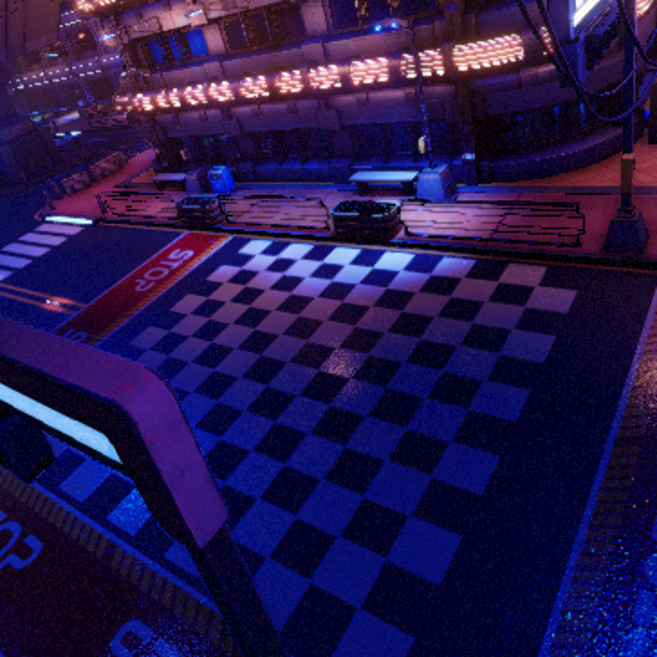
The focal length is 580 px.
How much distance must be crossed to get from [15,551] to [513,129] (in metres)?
18.4

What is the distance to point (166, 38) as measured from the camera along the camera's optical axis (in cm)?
2379

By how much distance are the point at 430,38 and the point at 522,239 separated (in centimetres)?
699

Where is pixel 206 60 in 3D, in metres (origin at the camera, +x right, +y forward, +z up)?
(-5.21, 23.14, 11.44)

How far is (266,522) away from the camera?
11.1m

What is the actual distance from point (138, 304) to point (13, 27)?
26210 millimetres

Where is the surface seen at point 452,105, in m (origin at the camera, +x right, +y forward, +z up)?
(3.89, 18.80, 7.27)

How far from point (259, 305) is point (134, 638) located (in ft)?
31.4

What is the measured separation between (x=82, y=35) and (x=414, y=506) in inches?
2228

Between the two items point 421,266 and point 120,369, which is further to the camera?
point 421,266

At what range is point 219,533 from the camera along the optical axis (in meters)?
3.17

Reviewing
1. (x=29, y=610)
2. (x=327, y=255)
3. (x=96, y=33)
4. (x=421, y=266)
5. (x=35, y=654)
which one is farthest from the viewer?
(x=96, y=33)

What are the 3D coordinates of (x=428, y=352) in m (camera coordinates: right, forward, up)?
(2.22, 14.01, -0.50)

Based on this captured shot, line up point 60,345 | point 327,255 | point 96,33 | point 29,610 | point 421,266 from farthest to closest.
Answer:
point 96,33 → point 327,255 → point 421,266 → point 29,610 → point 60,345

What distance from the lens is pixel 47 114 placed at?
59.2 metres

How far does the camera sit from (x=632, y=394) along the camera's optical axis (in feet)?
39.1

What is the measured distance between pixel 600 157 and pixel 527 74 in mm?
3827

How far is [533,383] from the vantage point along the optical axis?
41.4ft

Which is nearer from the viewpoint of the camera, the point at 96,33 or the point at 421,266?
the point at 421,266

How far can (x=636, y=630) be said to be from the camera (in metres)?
8.72

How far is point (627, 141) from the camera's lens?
13.9 metres

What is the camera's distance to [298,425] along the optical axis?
42.4 ft

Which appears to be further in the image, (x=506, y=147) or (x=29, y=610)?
(x=506, y=147)
